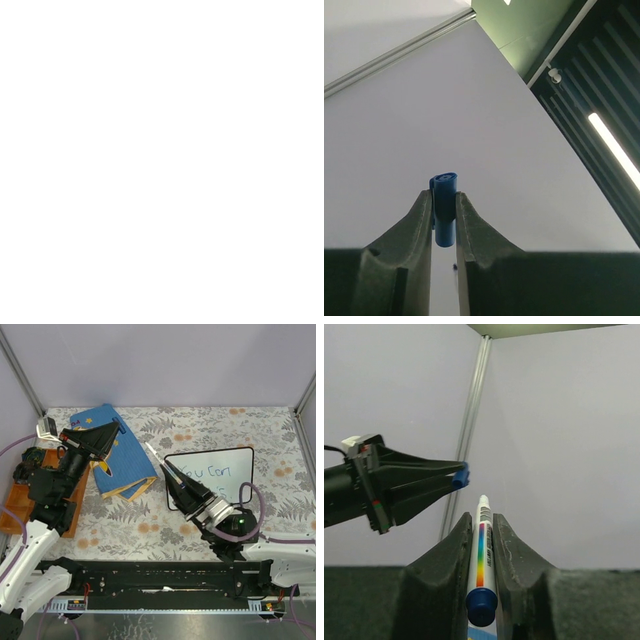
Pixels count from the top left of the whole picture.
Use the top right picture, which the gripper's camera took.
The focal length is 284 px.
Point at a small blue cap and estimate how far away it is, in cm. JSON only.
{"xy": [443, 192], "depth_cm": 14.1}
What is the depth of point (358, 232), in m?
0.847
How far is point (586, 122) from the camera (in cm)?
286.9
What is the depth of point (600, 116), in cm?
270.3
